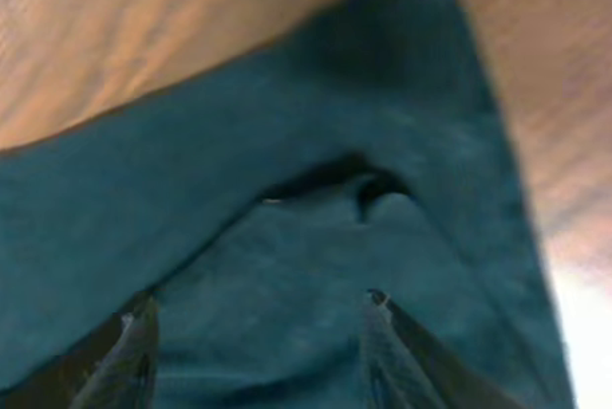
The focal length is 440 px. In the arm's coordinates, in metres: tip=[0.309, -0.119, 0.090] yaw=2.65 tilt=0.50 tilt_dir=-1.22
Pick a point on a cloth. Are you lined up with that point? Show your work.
Cloth: pixel (299, 181)
Going straight down, the gripper lands at: (348, 223)
Gap right in the image ≈ -0.023 m
Gap up in the image ≈ 0.017 m
Image right, in the arm's axes = (cos(yaw), sin(yaw)) = (cos(2.65), sin(2.65)) = (-0.882, 0.472)
Image up, in the arm's axes = (-sin(yaw), cos(yaw)) = (-0.472, -0.882)
Move = gap right × image right + gap up × image up = -0.023 × (-0.882, 0.472) + 0.017 × (-0.472, -0.882) = (0.012, -0.026) m
Target = tip + move = (0.309, -0.119) + (0.012, -0.026) = (0.321, -0.145) m
Length of the move = √(0.012² + (-0.026)²) = 0.029 m
Lined up (within 0.02 m)? 0.029 ≥ 0.02, so no
